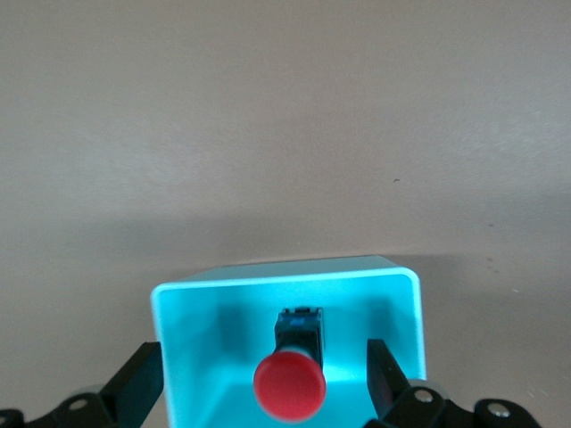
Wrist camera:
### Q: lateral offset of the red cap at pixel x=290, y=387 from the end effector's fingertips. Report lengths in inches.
right: 0.4 in

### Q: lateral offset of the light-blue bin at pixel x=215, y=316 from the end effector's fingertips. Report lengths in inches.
left: 1.7 in

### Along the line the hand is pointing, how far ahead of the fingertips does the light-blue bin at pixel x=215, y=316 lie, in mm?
90 mm

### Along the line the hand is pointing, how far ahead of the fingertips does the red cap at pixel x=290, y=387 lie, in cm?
1.1 cm

